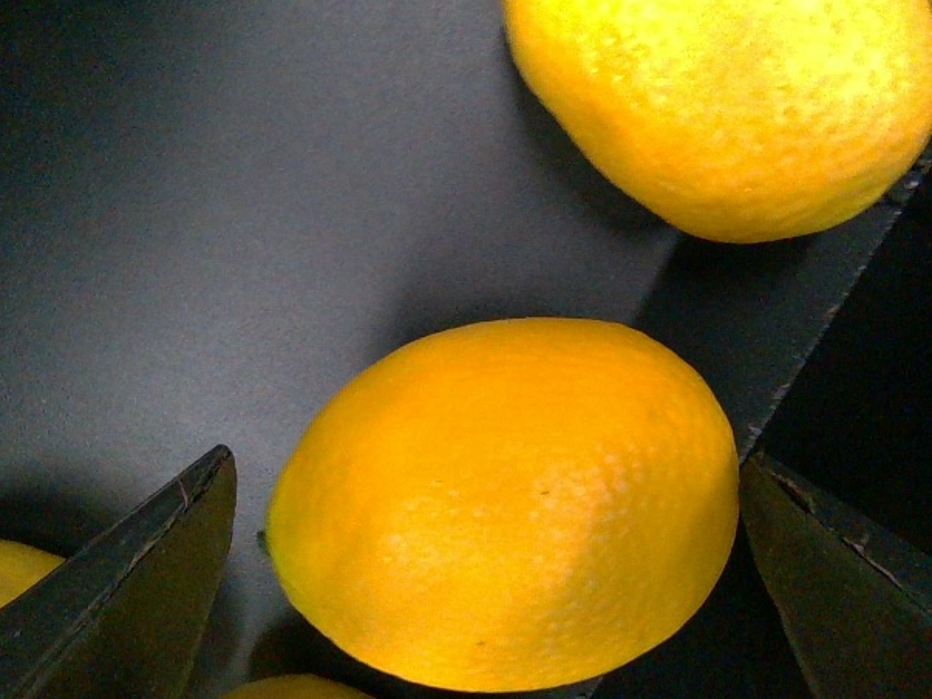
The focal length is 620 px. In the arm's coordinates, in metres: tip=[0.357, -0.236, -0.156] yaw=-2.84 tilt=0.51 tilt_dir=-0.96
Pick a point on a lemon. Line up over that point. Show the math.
Lemon: pixel (509, 500)
Spot straight below the gripper: (486, 473)
Error right in the image ≈ 0.004 m
Error up in the image ≈ 0.000 m
Image right, in the arm's axes = (cos(yaw), sin(yaw)) = (cos(-2.84), sin(-2.84)) = (-0.955, -0.297)
Image up, in the arm's axes = (-sin(yaw), cos(yaw)) = (0.297, -0.955)
Move = error right * image right + error up * image up = 0.004 * (-0.955, -0.297) + 0.000 * (0.297, -0.955) = (-0.004, -0.001) m
Target = tip + move = (0.357, -0.236) + (-0.004, -0.001) = (0.353, -0.237) m
Length of the move = sqrt((-0.004)^2 + (-0.001)^2) = 0.004 m
Already lined up (within 0.02 m)? 0.004 < 0.02, so yes
